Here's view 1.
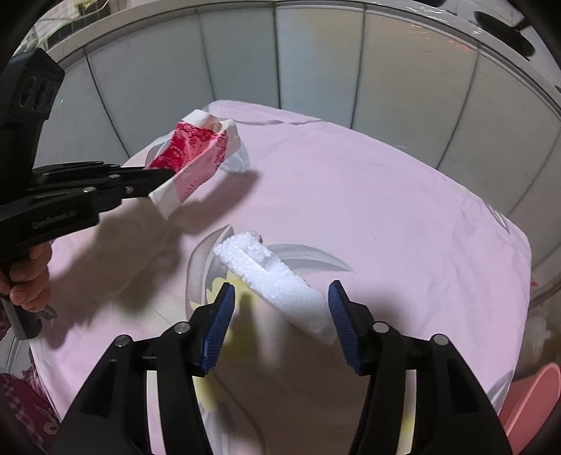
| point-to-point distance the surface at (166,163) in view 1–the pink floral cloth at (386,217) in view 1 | 0.182 metres |
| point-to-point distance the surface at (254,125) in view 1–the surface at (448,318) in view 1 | 0.295 metres |
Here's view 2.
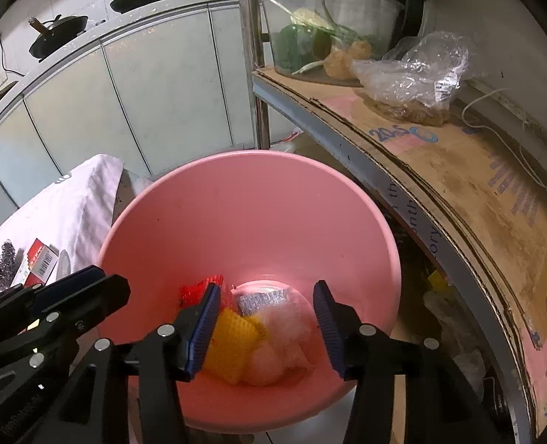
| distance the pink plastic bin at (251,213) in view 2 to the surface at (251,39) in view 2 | 0.334 metres |
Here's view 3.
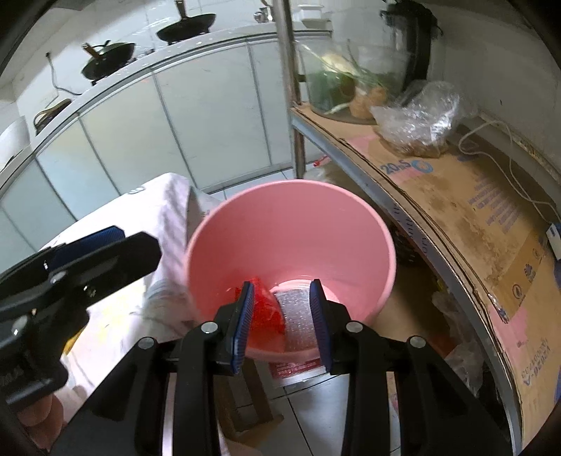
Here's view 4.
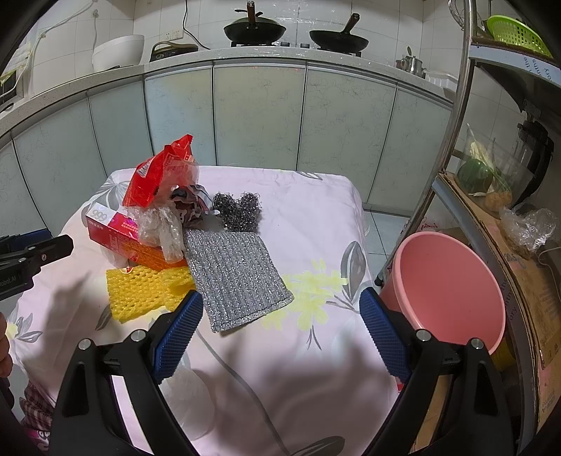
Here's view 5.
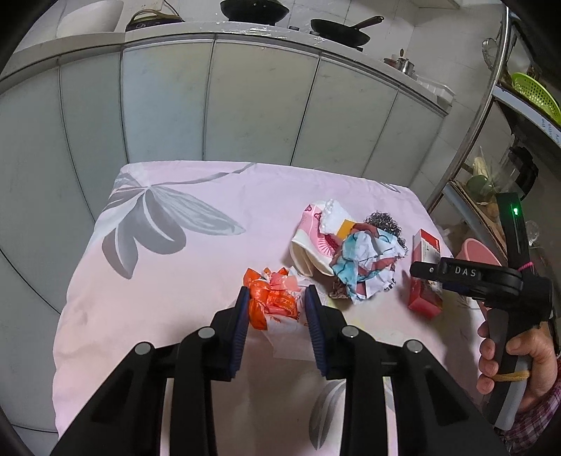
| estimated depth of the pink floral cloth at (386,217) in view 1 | 0.173 metres |
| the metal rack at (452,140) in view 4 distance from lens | 0.384 metres |
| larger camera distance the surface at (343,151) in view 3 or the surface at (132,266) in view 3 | the surface at (343,151) in view 3 |
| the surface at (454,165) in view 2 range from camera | 0.145 metres |
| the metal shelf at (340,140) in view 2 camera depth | 0.211 metres |
